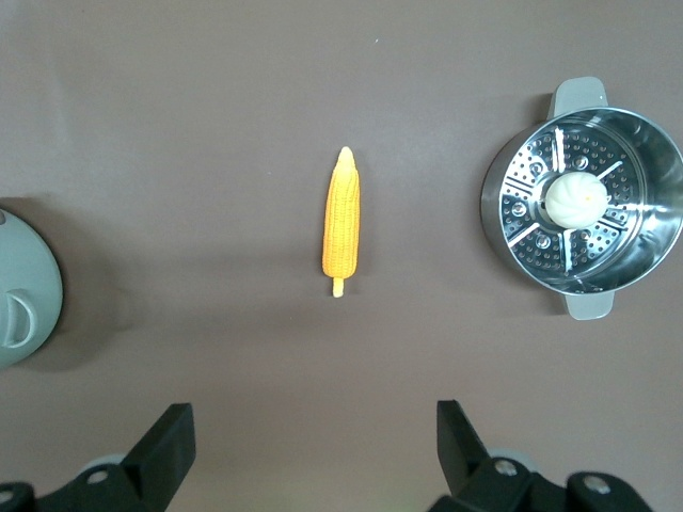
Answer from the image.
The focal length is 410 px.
the corn at 343,222 distance (gripper tips) ... 16 in.
